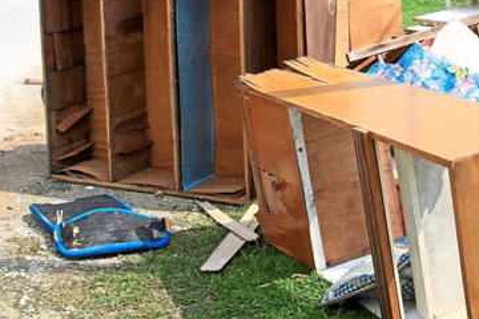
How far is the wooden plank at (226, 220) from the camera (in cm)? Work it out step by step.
Edge pixels: (196, 202), (257, 239)
Actual span ≈ 41.5 cm
Apparent span = √((257 - 196)² + (239 - 202)²) = 71 px
Focal length ≈ 900 px
Distance = focal length · actual span / apparent span = 900 · 41.5 / 71 = 526.1 cm
